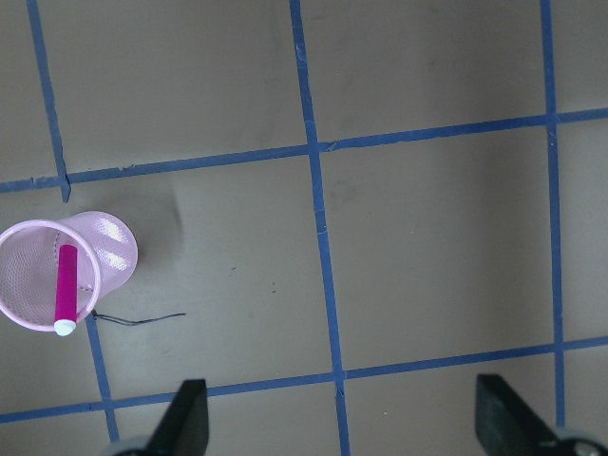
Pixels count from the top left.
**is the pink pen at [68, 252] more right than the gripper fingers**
Nope

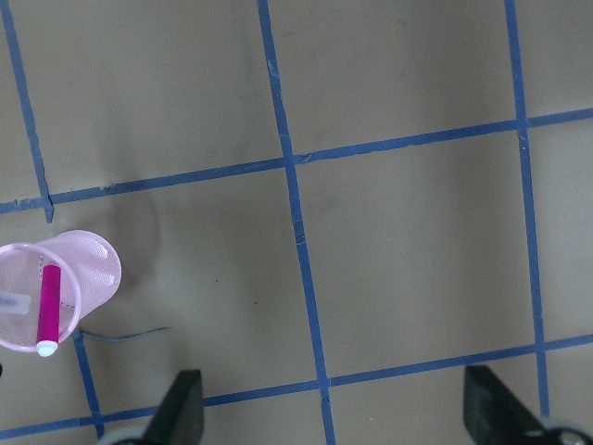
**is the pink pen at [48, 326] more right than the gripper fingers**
Nope

